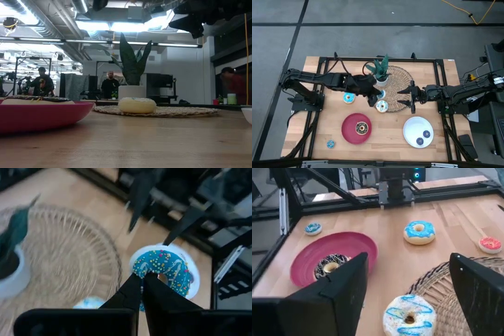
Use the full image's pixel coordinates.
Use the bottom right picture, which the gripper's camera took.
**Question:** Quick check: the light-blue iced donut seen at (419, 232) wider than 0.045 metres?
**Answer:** Yep.

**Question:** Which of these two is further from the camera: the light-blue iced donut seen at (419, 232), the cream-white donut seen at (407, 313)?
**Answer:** The light-blue iced donut.

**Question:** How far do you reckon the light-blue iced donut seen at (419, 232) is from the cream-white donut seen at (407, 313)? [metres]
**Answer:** Estimated: 0.225 metres.

